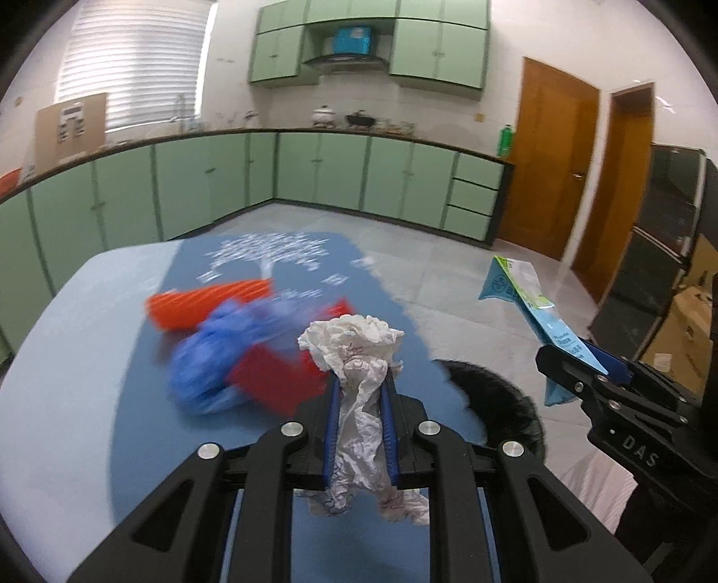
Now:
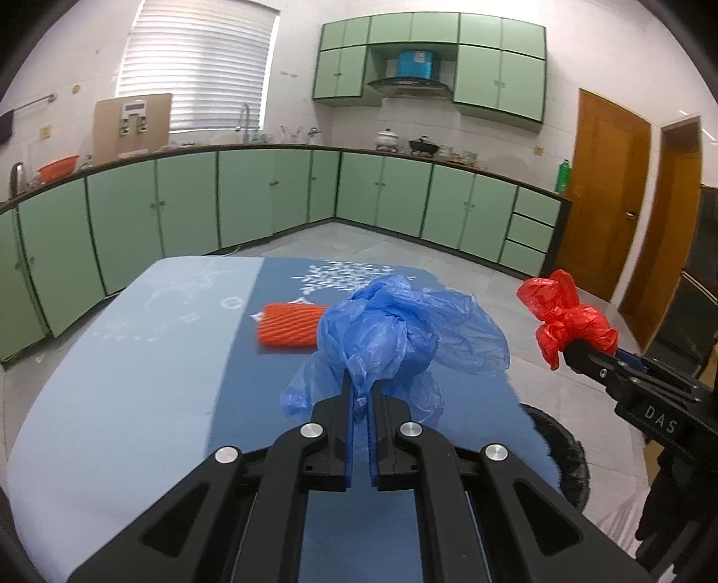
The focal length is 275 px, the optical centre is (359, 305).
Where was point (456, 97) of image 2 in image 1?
[393, 70]
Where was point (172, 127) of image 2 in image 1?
[108, 126]
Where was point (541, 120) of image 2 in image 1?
[482, 87]
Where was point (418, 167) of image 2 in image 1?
[354, 140]
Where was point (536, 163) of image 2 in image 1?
[477, 129]
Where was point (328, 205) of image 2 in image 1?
[267, 186]
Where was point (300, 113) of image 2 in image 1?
[236, 98]
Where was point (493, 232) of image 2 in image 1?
[434, 198]
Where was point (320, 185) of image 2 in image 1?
[257, 167]
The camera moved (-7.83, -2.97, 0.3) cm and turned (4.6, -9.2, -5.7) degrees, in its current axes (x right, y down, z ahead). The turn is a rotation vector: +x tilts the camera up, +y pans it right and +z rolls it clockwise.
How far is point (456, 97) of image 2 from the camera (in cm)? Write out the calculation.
In image 1: (393, 70)
Lens distortion: too large to triangulate
Depth ≈ 171.9 cm
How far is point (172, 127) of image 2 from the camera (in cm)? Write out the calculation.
In image 1: (108, 126)
Lens distortion: too large to triangulate
Depth ≈ 134.1 cm
